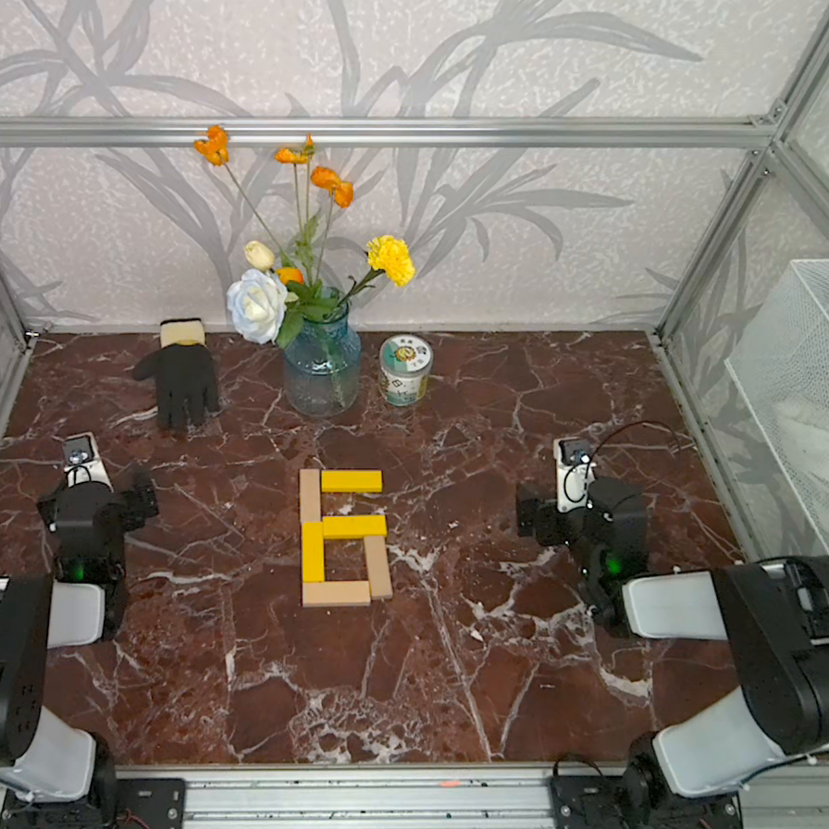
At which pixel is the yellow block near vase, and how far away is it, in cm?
(330, 482), 103.1 cm
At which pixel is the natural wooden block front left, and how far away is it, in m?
(354, 594), 0.912 m
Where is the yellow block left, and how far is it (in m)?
(314, 535), 0.968 m
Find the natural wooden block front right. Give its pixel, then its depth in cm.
(377, 575), 92.8 cm
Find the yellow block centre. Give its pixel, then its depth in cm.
(337, 525), 97.8 cm
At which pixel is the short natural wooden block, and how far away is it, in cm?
(309, 479), 102.5 cm
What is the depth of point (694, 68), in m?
0.92
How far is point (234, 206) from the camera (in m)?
1.08
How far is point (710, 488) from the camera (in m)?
1.04
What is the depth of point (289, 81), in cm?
92.8
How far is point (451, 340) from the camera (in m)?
1.23
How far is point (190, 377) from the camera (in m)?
1.16
